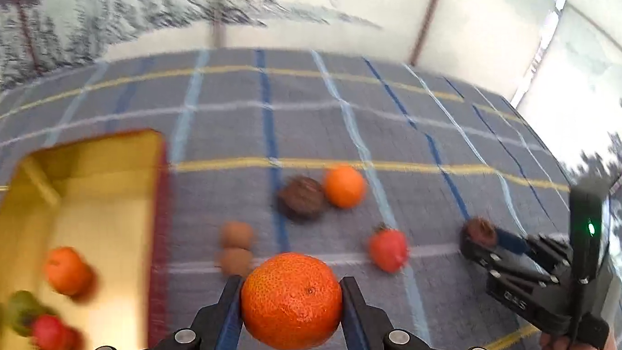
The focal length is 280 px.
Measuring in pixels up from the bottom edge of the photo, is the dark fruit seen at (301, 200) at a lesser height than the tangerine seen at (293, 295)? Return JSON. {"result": "no"}
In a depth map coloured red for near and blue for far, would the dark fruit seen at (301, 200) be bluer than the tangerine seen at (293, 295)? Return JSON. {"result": "yes"}
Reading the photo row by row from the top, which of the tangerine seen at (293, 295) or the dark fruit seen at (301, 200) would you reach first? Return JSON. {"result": "the dark fruit"}
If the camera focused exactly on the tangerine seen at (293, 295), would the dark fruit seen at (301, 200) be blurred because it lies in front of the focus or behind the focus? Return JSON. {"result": "behind the focus"}
